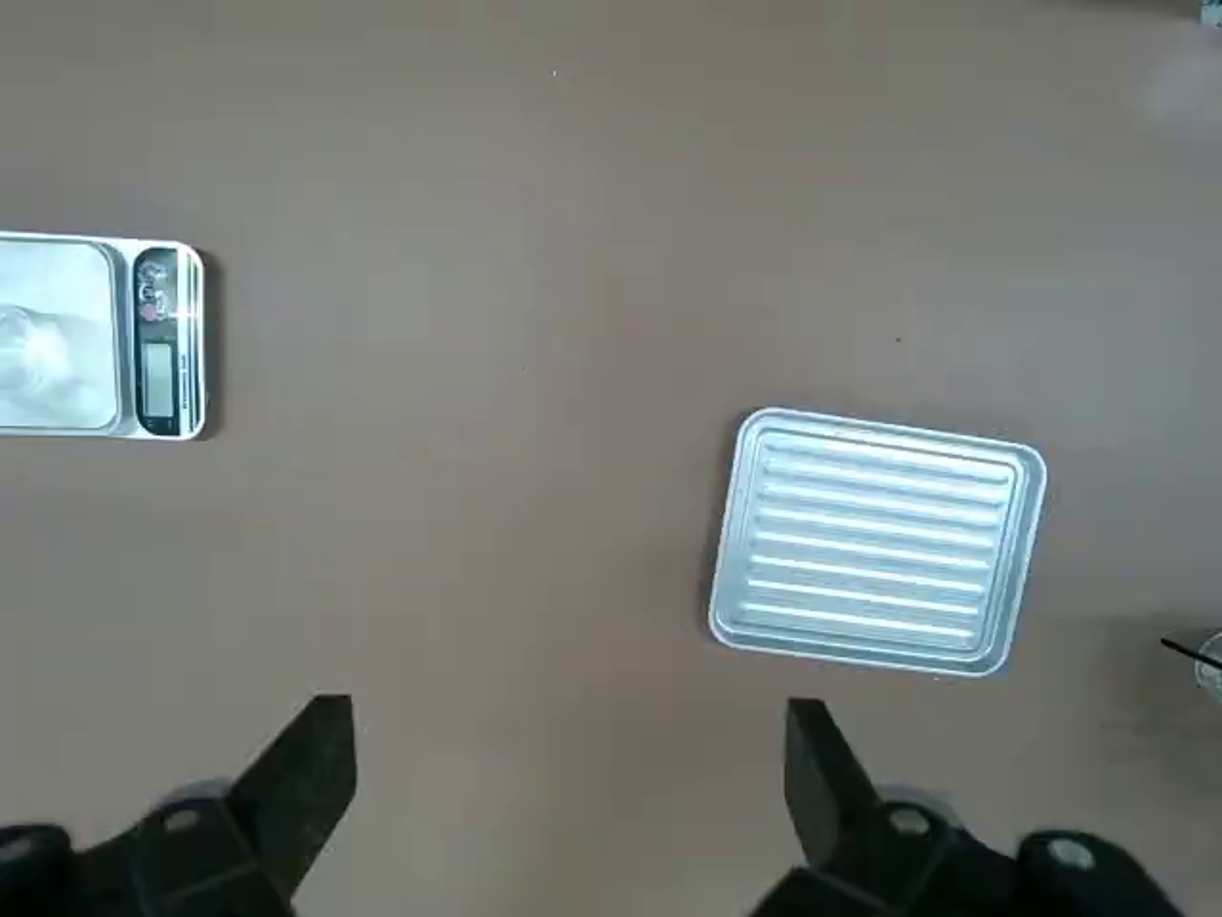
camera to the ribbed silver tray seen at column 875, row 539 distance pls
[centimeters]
That's 61.0 centimeters.
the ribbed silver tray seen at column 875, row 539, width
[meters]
I'd say 0.256 meters.
